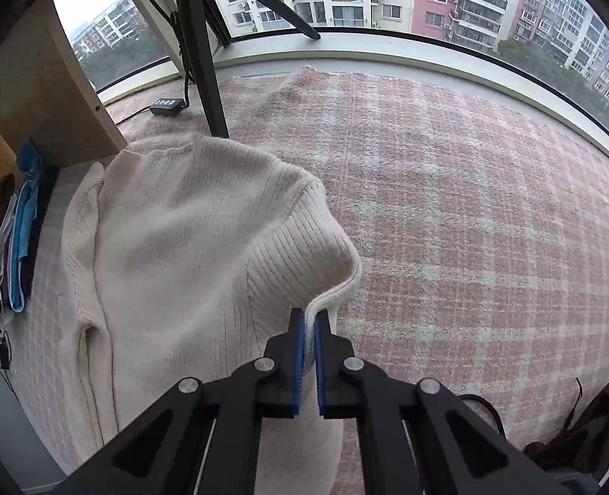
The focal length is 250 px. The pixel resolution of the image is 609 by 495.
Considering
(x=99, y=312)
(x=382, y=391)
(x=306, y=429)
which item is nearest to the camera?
(x=382, y=391)

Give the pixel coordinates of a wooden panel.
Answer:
(46, 87)

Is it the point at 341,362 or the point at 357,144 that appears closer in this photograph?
the point at 341,362

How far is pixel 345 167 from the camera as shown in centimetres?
18.2

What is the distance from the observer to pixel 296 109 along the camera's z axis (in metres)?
0.209

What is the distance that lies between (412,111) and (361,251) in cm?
14.6

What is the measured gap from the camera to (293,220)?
14.7 cm

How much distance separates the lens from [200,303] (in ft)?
0.546

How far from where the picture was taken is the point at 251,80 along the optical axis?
9.21 inches

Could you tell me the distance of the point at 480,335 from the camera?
133mm

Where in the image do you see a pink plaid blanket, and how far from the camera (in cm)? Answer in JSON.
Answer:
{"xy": [470, 208], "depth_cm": 15.8}

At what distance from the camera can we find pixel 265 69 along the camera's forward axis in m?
0.237

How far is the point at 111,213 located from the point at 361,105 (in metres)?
0.282

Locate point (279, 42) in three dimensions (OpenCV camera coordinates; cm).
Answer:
(-3.3, -25.6, 22.9)

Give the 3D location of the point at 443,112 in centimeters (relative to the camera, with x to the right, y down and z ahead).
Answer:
(13.4, -13.1, 18.6)

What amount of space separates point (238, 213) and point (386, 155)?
0.124 meters

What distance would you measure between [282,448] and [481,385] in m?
0.141

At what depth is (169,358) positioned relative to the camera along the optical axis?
156 millimetres

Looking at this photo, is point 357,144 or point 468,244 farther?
point 357,144
